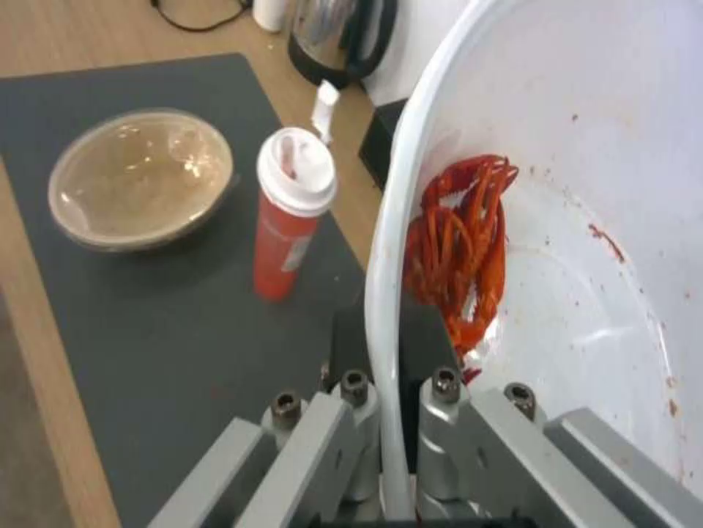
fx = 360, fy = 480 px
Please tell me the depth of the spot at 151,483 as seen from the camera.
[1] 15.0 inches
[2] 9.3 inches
1
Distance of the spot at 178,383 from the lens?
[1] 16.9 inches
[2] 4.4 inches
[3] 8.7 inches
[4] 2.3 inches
1
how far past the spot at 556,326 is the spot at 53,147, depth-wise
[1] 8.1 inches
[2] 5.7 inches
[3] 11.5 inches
3
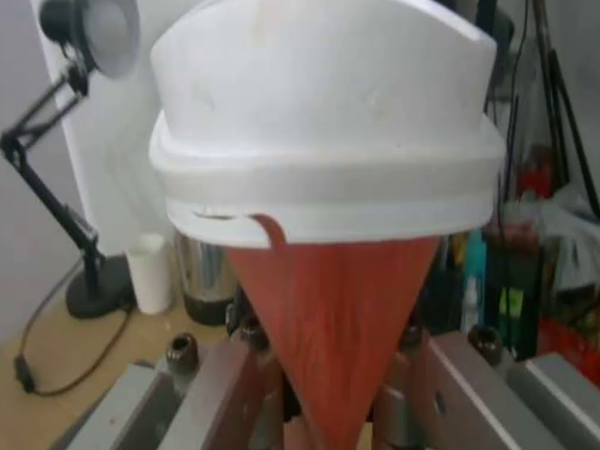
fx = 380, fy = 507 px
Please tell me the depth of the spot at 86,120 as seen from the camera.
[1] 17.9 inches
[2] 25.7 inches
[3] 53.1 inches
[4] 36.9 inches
4
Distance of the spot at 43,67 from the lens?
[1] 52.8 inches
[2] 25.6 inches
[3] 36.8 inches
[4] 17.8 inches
3
